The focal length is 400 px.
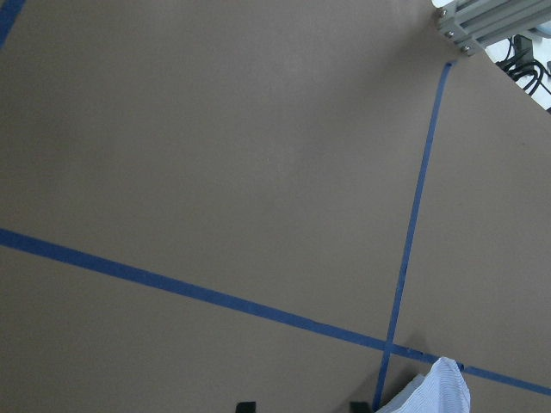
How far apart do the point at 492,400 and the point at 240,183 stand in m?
0.41

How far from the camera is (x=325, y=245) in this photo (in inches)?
14.63

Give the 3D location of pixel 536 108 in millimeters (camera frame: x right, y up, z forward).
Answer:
(389, 150, 595)

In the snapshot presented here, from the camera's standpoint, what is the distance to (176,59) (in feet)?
1.03

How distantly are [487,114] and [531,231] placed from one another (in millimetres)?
180

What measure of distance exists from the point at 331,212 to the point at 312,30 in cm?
17.6

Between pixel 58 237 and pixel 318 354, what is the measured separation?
0.769 feet

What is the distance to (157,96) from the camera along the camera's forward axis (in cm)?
30.4

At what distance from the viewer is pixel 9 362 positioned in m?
0.24

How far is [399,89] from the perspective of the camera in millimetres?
443

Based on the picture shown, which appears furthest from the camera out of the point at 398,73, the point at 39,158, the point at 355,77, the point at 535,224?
the point at 535,224

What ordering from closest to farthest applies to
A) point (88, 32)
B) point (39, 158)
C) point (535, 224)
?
point (39, 158)
point (88, 32)
point (535, 224)

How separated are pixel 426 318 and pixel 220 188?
0.895 feet

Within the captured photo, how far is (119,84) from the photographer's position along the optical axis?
11.43 inches

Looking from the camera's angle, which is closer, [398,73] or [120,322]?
[120,322]

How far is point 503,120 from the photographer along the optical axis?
545mm

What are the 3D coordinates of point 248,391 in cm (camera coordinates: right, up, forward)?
(-2.2, -14.9, 32.5)

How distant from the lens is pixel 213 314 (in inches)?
12.39

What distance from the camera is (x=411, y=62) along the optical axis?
456mm

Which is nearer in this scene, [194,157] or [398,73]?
[194,157]

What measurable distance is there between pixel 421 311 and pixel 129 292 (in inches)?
12.01

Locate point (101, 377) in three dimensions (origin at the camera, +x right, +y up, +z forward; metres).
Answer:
(-0.118, -0.114, 0.270)

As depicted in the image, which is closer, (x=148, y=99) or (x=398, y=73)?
(x=148, y=99)
